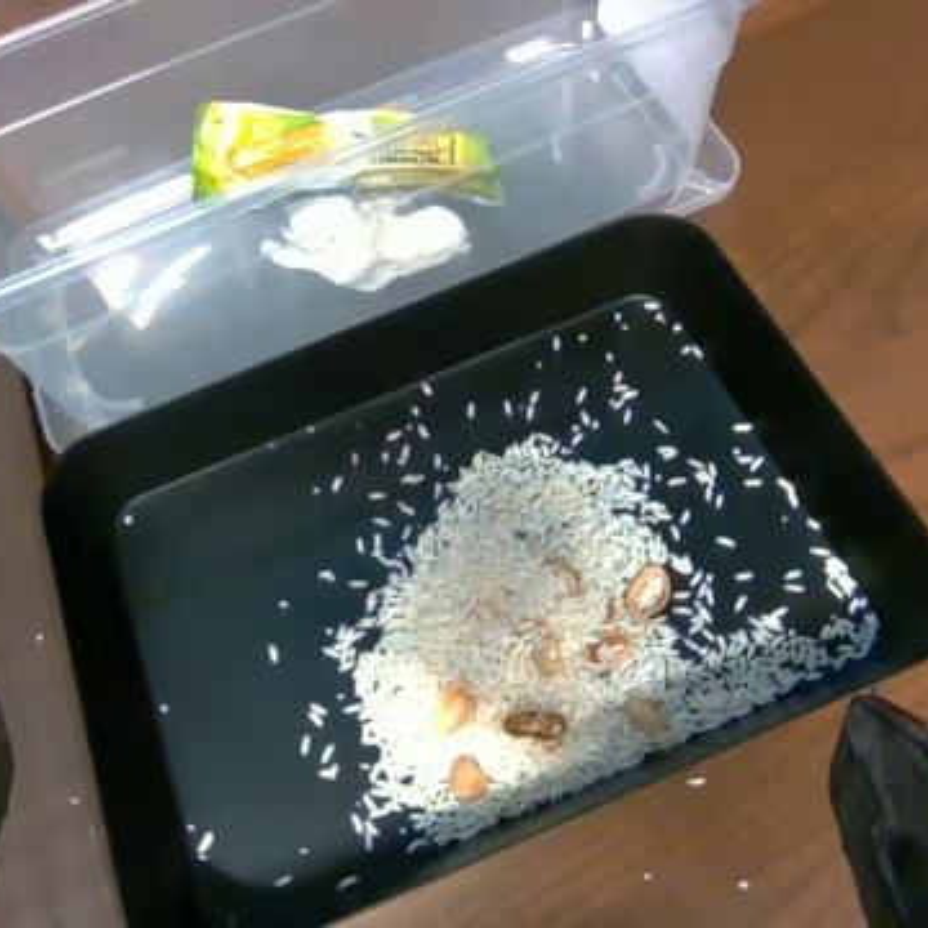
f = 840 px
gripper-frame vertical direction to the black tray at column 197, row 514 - down
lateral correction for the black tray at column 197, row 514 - 86 millimetres to the left
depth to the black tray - 331 millimetres
